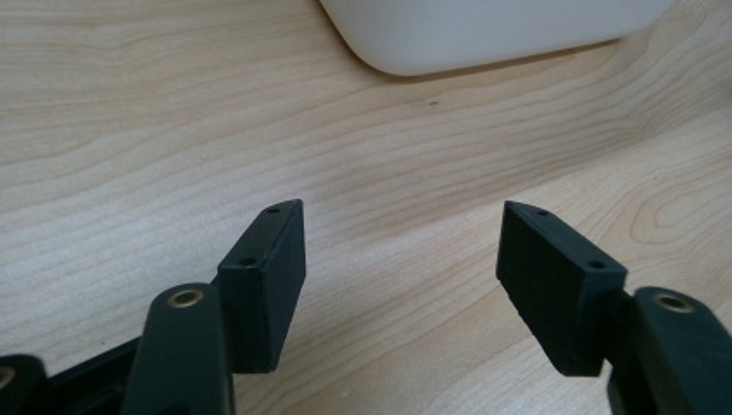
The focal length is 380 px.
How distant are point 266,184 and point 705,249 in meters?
0.231

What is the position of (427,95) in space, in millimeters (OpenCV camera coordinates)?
(33, -60, 201)

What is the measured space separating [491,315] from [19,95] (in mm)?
205

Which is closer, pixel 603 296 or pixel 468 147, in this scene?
pixel 603 296

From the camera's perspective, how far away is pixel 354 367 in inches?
5.18

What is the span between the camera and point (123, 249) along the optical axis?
5.10 inches

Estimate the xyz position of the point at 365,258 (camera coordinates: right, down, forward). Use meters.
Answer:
(0.000, 0.020, 0.151)

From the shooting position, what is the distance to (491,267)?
163mm

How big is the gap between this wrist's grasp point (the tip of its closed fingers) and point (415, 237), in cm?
4.9

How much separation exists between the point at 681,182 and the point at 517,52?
0.413 ft

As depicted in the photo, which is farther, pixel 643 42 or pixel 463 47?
pixel 643 42

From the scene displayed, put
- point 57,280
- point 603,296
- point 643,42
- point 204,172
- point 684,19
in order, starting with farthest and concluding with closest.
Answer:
point 684,19
point 643,42
point 204,172
point 57,280
point 603,296

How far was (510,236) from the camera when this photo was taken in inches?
3.79

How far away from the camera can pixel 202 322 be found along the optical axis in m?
0.062

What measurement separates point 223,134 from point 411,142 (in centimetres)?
8.7

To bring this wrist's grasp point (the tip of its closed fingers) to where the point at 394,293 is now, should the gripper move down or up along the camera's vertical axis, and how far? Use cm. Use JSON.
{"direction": "down", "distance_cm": 2.6}

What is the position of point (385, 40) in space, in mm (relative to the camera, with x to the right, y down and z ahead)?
(9, -77, 172)

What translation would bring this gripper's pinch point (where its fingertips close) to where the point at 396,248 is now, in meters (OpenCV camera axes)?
(0.003, 0.009, 0.043)

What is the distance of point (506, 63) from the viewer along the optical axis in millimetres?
231

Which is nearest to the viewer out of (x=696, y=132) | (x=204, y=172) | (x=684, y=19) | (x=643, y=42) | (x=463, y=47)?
(x=204, y=172)

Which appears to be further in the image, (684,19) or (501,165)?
(684,19)

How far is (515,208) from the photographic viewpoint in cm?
9.5

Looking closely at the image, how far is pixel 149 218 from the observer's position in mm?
136

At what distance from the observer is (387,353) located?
0.136 meters

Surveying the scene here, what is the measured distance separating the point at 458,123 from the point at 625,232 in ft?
0.338

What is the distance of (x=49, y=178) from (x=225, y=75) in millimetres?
81

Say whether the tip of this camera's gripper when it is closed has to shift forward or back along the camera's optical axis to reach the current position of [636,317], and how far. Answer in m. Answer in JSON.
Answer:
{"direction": "back", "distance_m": 0.049}
